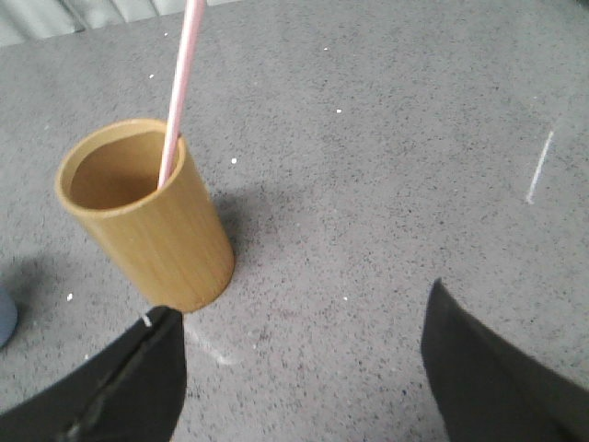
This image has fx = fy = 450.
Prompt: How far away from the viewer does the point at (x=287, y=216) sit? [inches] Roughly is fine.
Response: The range from the camera to the point at (x=287, y=216) is 16 in.

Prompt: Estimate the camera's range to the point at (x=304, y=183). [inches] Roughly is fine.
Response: The camera sees the point at (x=304, y=183) at a depth of 17 in.

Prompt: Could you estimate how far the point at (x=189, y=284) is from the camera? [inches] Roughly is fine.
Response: Along the camera's viewing axis, the point at (x=189, y=284) is 13 in out.

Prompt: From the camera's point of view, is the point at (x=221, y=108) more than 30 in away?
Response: no

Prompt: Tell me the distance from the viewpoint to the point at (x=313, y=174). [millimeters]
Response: Along the camera's viewing axis, the point at (x=313, y=174) is 426 mm out.

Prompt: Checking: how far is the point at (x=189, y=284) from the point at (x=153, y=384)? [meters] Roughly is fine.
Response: The point at (x=189, y=284) and the point at (x=153, y=384) sit about 0.24 m from each other.

